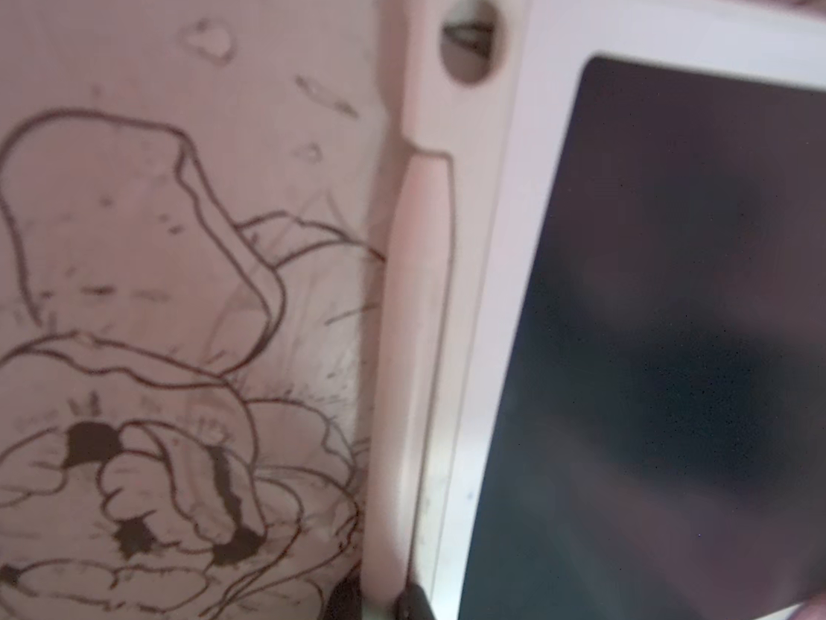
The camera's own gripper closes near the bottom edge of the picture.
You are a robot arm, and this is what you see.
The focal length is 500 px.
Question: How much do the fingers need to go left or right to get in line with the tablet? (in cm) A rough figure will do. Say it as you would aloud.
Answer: six centimetres to the right

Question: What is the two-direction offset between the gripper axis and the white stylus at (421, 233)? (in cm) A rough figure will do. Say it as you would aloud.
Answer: zero centimetres to the right and seven centimetres up

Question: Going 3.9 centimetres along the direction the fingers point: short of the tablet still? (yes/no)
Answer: no

